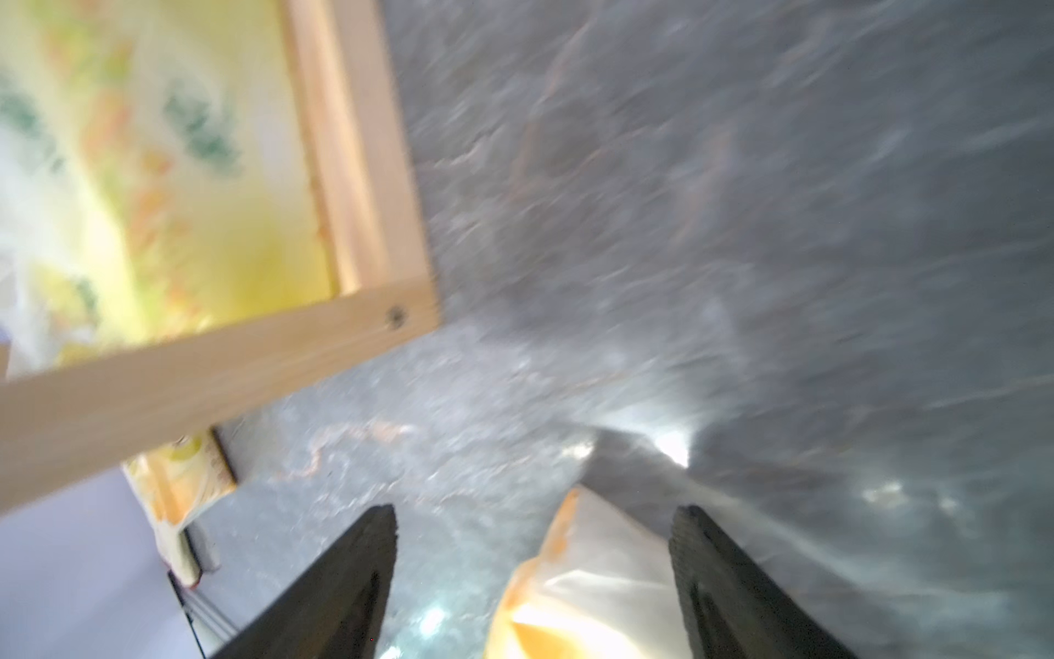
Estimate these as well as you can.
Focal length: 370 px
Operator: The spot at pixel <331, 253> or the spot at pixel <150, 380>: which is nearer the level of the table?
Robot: the spot at pixel <331, 253>
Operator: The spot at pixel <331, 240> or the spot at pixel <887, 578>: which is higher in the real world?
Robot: the spot at pixel <331, 240>
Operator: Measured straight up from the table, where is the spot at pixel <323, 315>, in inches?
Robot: about 2 inches
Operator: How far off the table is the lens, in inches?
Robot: about 4 inches
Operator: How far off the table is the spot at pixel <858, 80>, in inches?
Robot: about 0 inches
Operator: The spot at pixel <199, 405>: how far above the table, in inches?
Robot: about 3 inches
